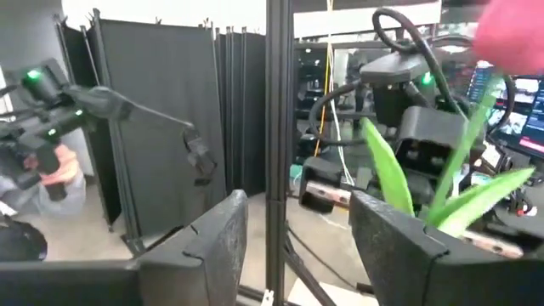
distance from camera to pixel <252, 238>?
approximately 2.35m
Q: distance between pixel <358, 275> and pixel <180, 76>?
approximately 1.99m
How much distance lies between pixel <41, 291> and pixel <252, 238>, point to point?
approximately 2.42m
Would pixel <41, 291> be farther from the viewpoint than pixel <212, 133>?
no
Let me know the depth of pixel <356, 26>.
approximately 3.11m
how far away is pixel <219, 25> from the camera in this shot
approximately 2.37m
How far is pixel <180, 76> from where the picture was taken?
approximately 2.15m
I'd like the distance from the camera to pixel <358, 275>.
approximately 1.91m
